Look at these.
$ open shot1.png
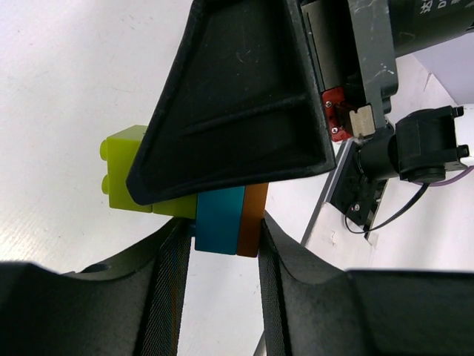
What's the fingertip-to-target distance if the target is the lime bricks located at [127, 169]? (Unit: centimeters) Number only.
5.4
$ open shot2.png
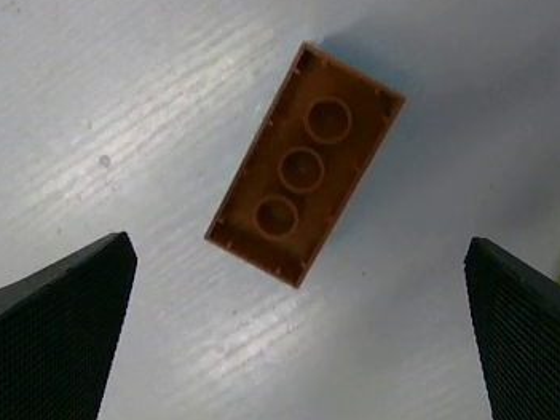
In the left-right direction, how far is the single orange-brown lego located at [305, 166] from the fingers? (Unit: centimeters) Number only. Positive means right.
0.1
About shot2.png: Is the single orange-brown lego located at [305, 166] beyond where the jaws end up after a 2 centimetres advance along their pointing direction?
yep
